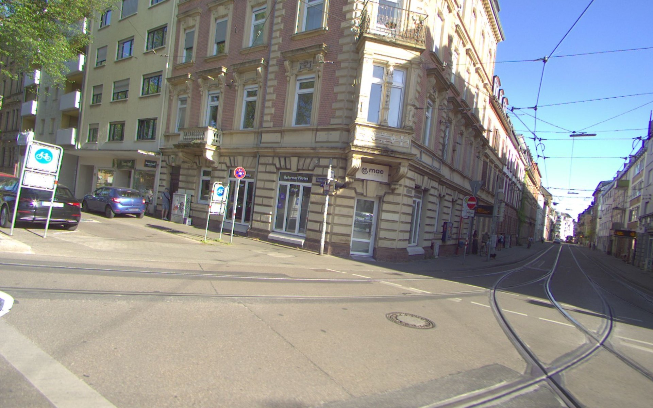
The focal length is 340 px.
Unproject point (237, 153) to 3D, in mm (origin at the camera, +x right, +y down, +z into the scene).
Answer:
(-4309, -2750, 16061)

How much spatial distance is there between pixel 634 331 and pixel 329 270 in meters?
6.65

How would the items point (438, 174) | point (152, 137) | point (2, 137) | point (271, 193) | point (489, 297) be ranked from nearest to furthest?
point (489, 297), point (271, 193), point (438, 174), point (152, 137), point (2, 137)

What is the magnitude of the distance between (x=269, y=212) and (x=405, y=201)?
577 centimetres

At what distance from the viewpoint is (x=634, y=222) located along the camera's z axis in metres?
38.8

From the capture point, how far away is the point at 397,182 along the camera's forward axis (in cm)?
1297

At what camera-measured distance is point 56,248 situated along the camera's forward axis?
732cm

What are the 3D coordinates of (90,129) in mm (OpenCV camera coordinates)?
(-18087, -6137, 25524)

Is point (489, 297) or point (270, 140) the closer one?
point (489, 297)

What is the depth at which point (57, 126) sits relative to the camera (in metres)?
28.4

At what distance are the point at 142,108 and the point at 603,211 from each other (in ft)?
300

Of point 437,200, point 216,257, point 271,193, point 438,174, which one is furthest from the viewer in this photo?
point 437,200

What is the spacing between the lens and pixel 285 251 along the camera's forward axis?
12230 mm

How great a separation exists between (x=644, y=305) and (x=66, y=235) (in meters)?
17.7

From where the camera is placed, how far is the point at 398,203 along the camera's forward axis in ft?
43.8

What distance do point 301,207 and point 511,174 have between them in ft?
107

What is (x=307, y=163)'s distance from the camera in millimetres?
13538

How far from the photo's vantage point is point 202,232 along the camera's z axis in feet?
50.1

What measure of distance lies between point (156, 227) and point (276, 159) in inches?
245

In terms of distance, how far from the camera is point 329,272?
898cm

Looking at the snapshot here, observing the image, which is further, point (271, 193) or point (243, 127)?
point (243, 127)

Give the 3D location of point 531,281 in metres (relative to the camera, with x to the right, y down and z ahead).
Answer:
(7.95, 2.55, 13.10)

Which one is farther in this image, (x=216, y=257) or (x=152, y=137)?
(x=152, y=137)
